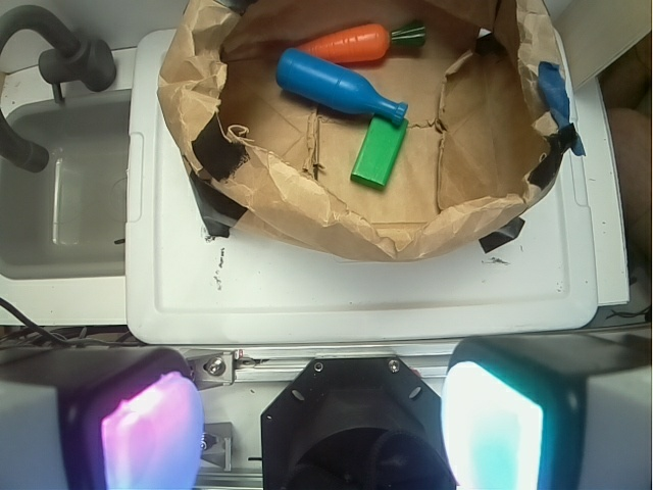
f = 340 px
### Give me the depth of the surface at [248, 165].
roughly 17.2 centimeters

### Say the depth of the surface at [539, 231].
roughly 28.2 centimeters

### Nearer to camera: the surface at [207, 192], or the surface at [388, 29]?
the surface at [207, 192]

